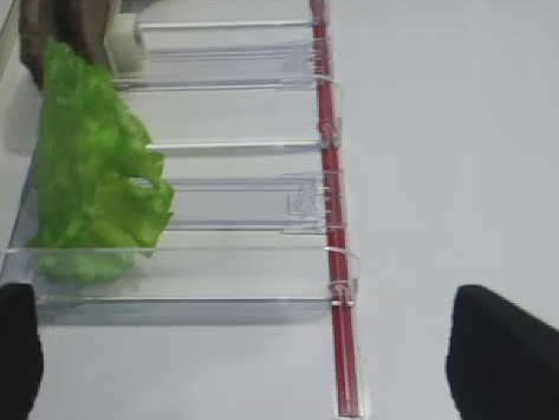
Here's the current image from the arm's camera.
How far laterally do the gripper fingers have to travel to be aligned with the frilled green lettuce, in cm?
7.0 centimeters to the left.
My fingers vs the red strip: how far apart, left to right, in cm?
4.8 centimeters to the right.
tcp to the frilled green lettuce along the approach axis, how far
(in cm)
About 16.7 centimeters.
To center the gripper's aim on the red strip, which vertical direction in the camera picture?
Down.
